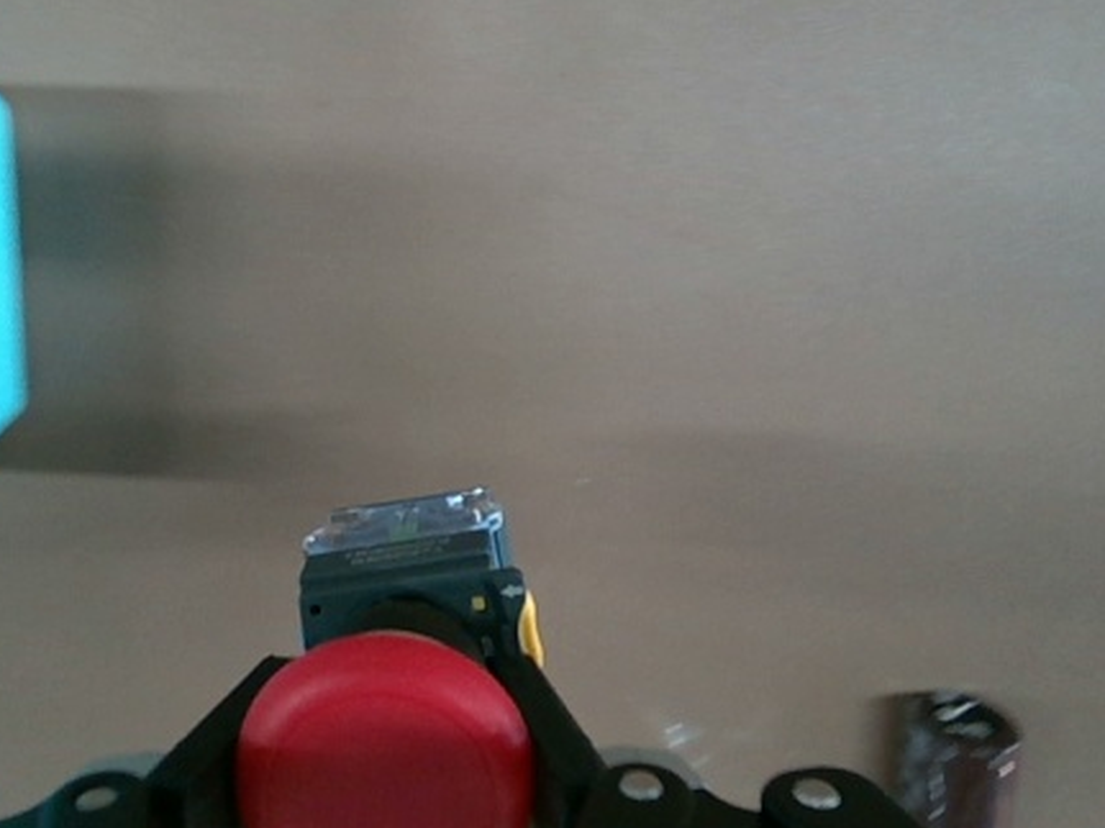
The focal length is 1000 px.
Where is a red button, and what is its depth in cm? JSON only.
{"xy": [383, 752], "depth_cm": 11.9}
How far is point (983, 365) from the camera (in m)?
0.278
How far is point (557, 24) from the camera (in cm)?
26.3
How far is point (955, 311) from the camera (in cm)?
27.6
